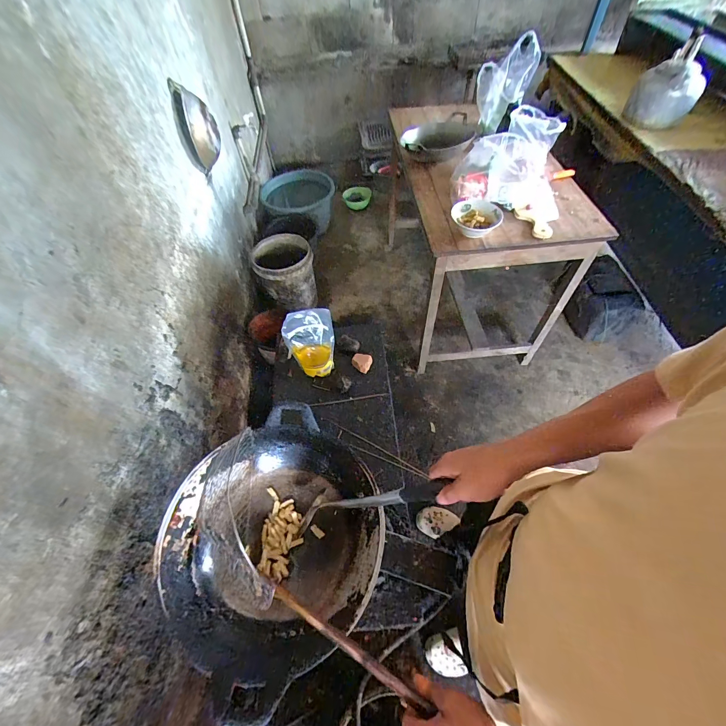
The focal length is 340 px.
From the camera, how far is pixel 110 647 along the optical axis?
686 mm

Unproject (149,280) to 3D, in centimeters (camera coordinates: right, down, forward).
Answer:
(-60.9, -23.6, 98.3)

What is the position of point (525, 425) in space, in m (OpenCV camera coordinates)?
(0.769, 0.295, 1.627)

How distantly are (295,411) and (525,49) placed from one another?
1.711 m

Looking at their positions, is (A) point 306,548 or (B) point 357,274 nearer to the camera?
(A) point 306,548

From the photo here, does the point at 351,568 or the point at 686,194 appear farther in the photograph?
the point at 686,194

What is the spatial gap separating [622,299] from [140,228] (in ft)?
6.750

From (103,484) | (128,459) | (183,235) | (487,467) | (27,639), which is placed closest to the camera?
(487,467)

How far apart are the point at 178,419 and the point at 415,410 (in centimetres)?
101.4

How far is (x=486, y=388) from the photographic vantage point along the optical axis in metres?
1.743

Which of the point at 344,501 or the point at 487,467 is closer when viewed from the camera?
the point at 487,467

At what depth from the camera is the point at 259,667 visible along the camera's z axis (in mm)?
616

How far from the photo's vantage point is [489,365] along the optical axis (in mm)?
1774

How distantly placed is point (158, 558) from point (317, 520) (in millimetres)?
317

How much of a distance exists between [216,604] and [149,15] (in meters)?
1.759

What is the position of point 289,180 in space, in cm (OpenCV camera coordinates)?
(-51.7, -128.0, 241.7)

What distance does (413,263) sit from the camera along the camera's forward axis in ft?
7.496

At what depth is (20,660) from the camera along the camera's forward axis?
522 mm

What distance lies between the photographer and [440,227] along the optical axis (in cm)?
118.1

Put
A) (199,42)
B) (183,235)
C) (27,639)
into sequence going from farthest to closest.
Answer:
(199,42) → (183,235) → (27,639)

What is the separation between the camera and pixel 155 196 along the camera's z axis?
1.056 m

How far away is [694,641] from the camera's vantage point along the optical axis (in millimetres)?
175

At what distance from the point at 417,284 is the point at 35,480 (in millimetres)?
1978
